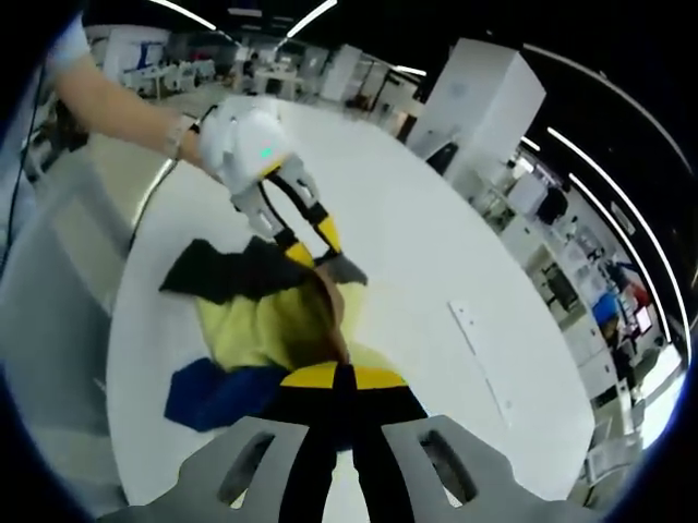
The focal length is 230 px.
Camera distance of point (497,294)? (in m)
Approx. 0.537 m.
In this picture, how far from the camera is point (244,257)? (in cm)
Approx. 31.2 cm.
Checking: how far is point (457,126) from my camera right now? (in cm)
Approx. 221.1 cm.
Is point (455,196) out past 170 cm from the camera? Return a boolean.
False
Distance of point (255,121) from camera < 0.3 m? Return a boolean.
True
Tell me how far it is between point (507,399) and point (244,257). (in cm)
Approx. 53.5 cm.
